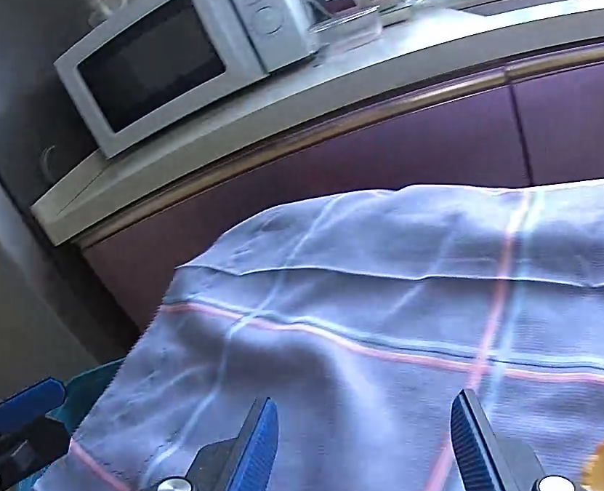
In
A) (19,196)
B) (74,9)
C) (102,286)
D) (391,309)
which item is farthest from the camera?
(74,9)

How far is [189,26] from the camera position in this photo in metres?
0.692

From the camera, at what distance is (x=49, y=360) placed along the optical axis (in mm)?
749

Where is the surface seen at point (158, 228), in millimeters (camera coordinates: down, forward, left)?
(-30, 682, 227)

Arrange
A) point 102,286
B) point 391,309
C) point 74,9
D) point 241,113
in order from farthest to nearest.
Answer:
point 74,9
point 102,286
point 241,113
point 391,309

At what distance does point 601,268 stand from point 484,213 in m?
0.092

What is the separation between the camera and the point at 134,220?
67.9 centimetres

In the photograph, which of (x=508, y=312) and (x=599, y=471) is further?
(x=508, y=312)

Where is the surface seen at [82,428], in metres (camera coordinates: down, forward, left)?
(0.139, 0.308, 0.182)

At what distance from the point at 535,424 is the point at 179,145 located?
22.70 inches

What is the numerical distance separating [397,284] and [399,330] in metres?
0.038

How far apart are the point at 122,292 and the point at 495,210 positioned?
675 mm

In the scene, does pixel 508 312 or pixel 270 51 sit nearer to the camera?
pixel 508 312

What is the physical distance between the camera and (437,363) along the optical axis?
0.219m

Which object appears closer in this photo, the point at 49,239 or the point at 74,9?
the point at 49,239

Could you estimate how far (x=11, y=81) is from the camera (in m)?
0.703

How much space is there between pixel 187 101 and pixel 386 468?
0.734 meters

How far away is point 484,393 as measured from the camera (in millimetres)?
191

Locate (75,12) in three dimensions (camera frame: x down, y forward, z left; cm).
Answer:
(-61.4, 94.3, 60.1)

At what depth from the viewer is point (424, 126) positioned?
1.818 feet

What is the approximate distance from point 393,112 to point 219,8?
1.173ft

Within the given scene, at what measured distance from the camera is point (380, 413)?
8.15 inches

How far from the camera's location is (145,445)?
25.7cm
